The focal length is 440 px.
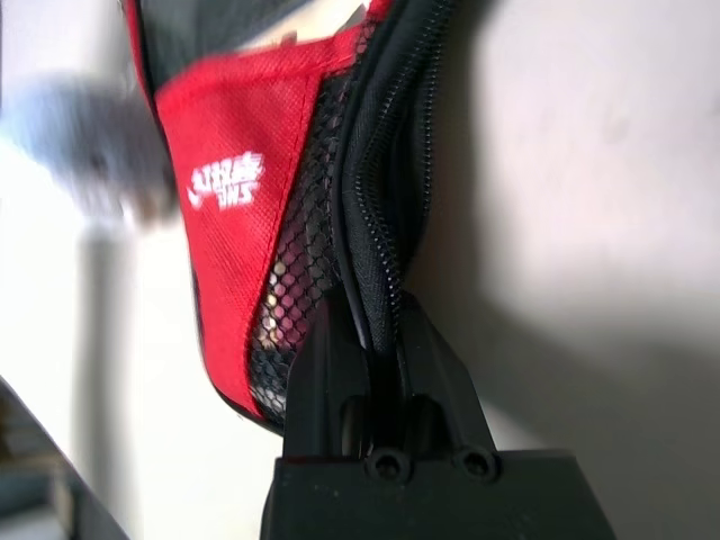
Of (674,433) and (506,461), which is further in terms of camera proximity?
(674,433)

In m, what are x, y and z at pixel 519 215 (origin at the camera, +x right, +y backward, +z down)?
(0.046, -0.123, -0.016)

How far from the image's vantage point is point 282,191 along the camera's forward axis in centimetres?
13.2

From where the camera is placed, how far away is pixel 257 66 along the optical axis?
0.14 meters

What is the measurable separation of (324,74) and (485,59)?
46 mm

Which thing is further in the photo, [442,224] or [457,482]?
[442,224]

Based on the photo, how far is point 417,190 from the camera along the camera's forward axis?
0.12 meters

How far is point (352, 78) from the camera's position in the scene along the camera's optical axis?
0.386 ft

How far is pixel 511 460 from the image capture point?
0.211ft

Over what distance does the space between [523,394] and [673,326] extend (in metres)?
0.04

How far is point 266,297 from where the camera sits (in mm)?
138

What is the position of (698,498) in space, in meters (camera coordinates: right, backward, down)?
(0.081, -0.103, 0.053)

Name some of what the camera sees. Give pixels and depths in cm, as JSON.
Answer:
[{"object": "ping-pong paddle", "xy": [267, 327], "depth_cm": 13.9}]

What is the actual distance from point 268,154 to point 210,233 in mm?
34

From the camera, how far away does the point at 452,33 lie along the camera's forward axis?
0.13 m

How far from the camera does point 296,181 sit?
0.13 m

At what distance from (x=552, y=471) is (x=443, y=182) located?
0.09 m
